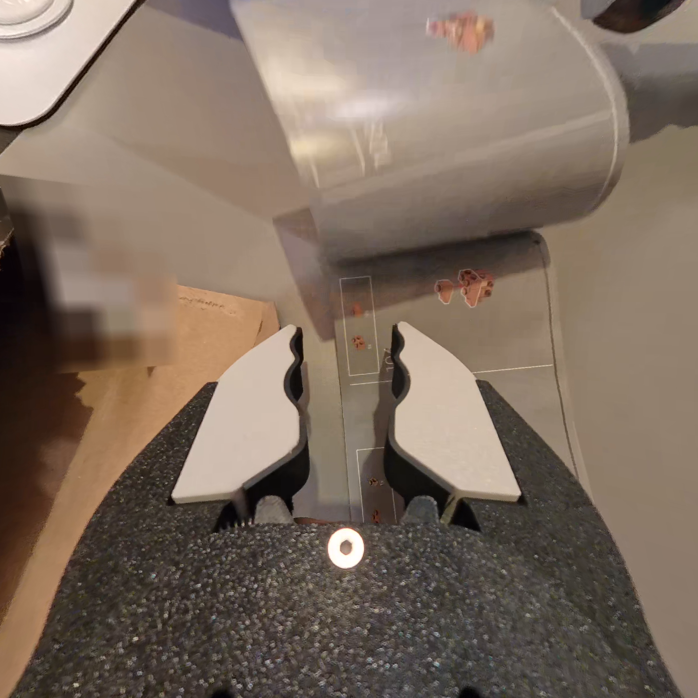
[request] Estimate, in the real 3D scene, the distance from pixel 221,270 to pixel 165,180.
(a) 0.052 m
(b) 0.228 m
(c) 0.085 m
(d) 0.139 m
[reply] c
[request] how much deeper in the frame is pixel 165,180 than pixel 239,1
(a) 0.135 m
(b) 0.090 m
(c) 0.203 m
[reply] b
[request] Tell me the distance from the viewpoint to pixel 221,270.
(a) 0.312 m
(b) 0.191 m
(c) 0.826 m
(d) 0.507 m
[reply] b
[request] distance from camera to pixel 501,32?
(a) 0.116 m
(b) 0.181 m
(c) 0.283 m
[reply] a
